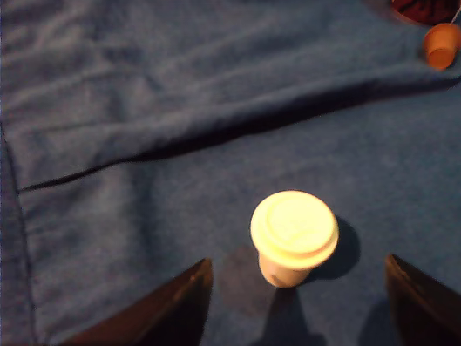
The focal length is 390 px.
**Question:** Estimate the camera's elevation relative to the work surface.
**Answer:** About 16.7cm.

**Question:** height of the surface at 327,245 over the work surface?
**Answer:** About 3.4cm.

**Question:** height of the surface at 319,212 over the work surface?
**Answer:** About 3.8cm.

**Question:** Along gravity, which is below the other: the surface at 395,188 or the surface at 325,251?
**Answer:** The surface at 395,188.

